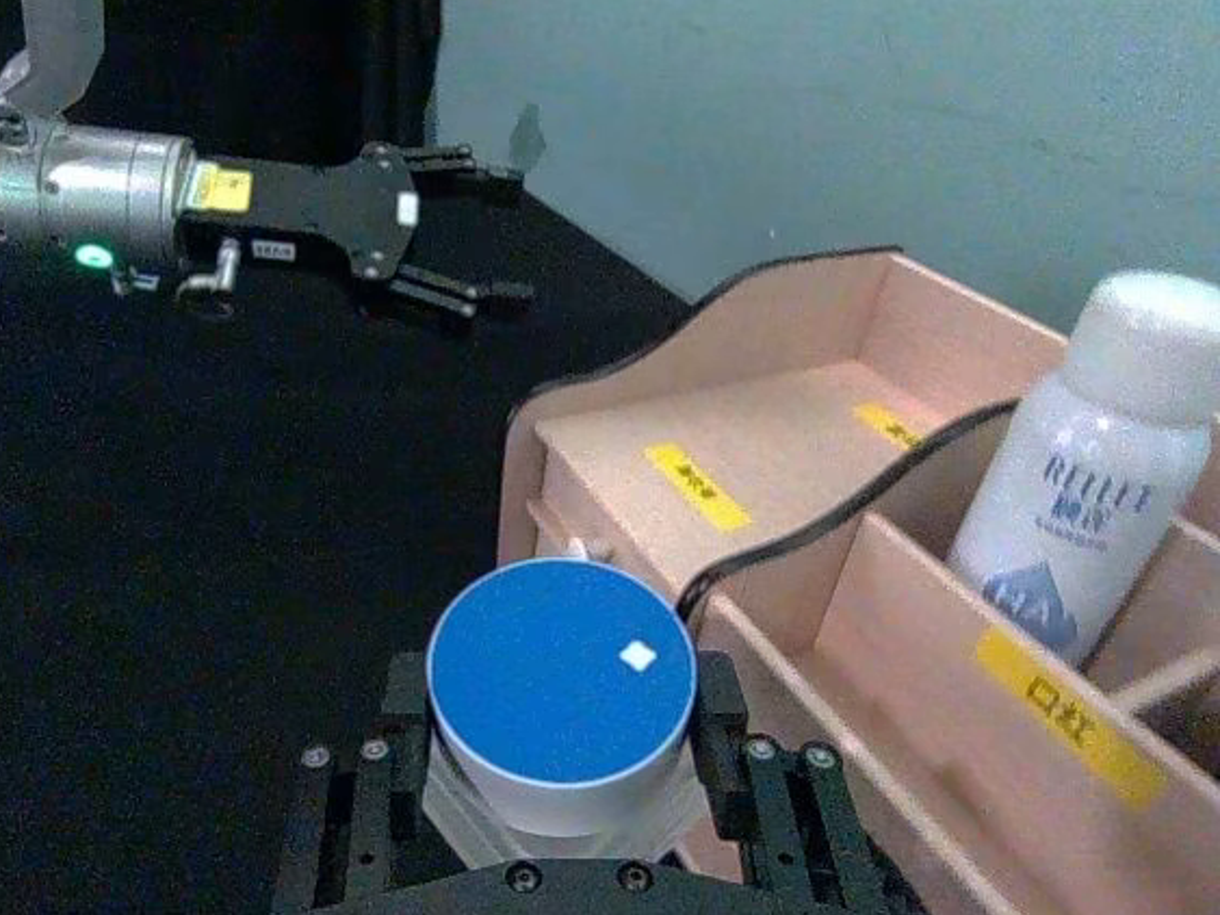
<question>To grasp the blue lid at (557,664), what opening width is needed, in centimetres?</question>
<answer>Something like 4.7 centimetres.</answer>
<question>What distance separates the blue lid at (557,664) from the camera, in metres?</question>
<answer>I'd estimate 0.151 metres.</answer>
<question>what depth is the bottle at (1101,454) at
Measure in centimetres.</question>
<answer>20.9 centimetres or so.</answer>
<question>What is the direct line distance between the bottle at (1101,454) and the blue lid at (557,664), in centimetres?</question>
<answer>That's roughly 15.3 centimetres.</answer>
